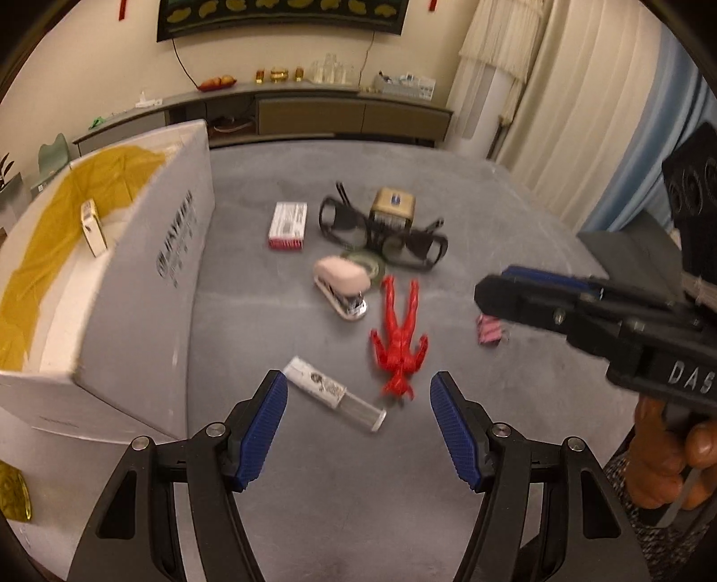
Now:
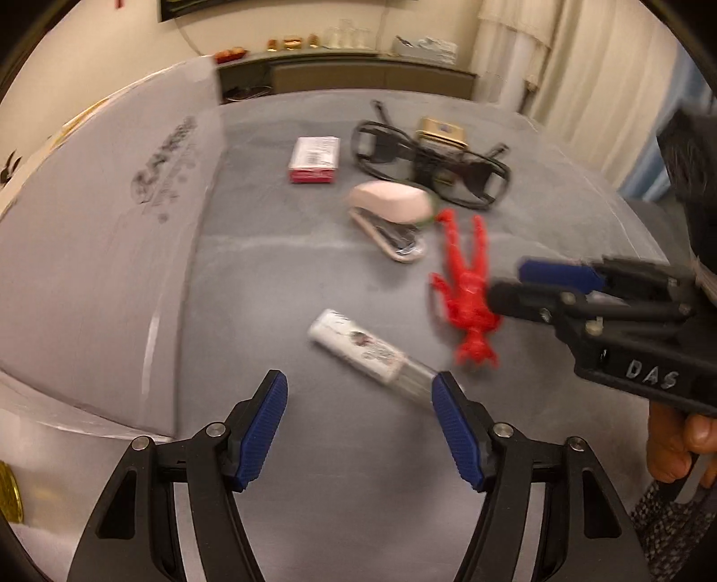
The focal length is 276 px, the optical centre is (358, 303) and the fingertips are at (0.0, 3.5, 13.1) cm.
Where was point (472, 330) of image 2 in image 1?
[397, 373]
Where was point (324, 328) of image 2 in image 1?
[292, 370]
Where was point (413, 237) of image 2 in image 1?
[359, 301]
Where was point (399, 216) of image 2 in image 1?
[345, 290]
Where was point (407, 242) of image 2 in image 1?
[354, 304]
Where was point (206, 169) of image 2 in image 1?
[201, 232]
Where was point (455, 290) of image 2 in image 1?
[386, 342]
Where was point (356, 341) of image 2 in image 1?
[315, 379]
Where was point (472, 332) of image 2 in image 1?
[396, 374]
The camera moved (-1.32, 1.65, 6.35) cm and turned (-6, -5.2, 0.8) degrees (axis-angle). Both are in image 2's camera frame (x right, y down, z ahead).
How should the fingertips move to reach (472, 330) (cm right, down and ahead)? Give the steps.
In image 1: (397, 373)
Lens distortion: too large to triangulate
Depth by eye ≈ 13.8 cm
Right of the camera ≈ 6.1 cm
Down from the camera ≈ 1.5 cm
From the fingertips = (right, down, depth) - fingertips = (6.1, 1.5, 13.8) - (0.0, 3.5, 13.1) = (6.1, -2.0, 0.7) cm
Between the fingers? no
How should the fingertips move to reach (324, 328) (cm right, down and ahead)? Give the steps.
In image 1: (292, 370)
Lens distortion: too large to triangulate
Depth by eye ≈ 13.6 cm
Right of the camera = (x - centre x) × depth / focal length = (324 - 358) × 13.6 / 276 = -1.7 cm
Down from the camera = (y - centre y) × depth / focal length = (328 - 303) × 13.6 / 276 = 1.2 cm
From the fingertips = (right, down, depth) - fingertips = (-1.7, 1.2, 13.6) - (0.0, 3.5, 13.1) = (-1.7, -2.3, 0.5) cm
Between the fingers? no
